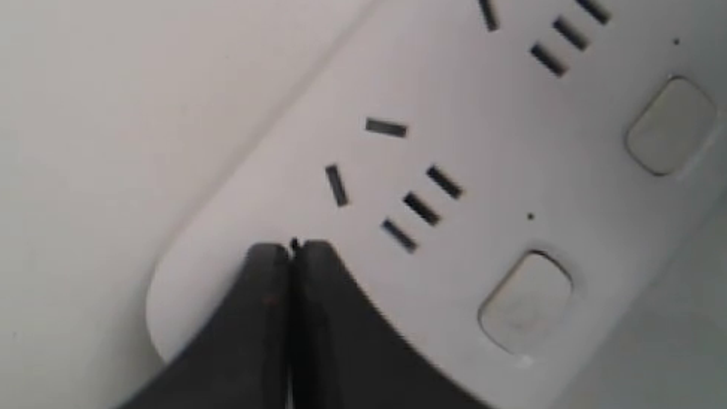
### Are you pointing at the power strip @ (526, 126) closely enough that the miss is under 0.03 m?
no

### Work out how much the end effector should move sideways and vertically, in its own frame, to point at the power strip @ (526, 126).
Move 4.0 cm to the right and 2.8 cm up.

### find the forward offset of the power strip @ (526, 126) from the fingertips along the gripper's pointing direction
About 1.8 cm, forward only.

